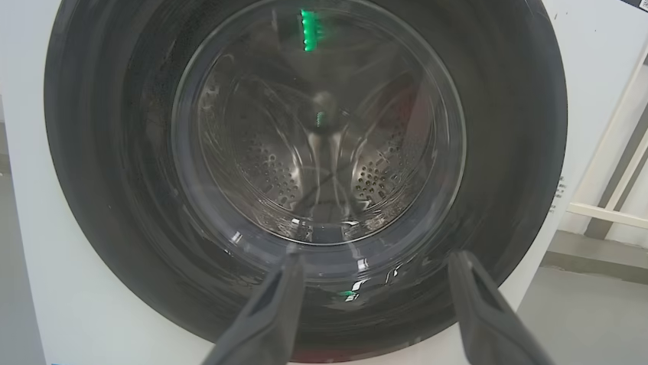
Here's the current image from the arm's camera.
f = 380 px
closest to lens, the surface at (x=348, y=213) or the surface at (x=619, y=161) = surface at (x=348, y=213)
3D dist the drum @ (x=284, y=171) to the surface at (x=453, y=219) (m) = 0.196
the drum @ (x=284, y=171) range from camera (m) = 0.436
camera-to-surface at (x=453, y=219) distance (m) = 0.391
